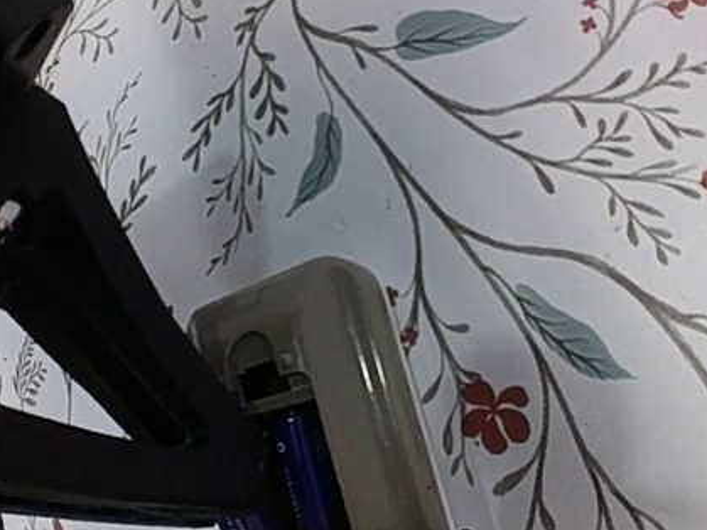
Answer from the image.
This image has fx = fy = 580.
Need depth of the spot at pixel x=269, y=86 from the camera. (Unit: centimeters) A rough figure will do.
Around 15 centimeters.
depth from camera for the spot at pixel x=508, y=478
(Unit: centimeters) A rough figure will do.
Around 11 centimeters.
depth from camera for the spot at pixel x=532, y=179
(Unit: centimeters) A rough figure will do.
Around 12 centimeters.
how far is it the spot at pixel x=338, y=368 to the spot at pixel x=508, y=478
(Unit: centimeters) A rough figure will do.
Around 4 centimeters.
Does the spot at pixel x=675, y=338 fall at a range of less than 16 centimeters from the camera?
Yes.
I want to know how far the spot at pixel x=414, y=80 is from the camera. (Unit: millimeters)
Around 131 millimeters.
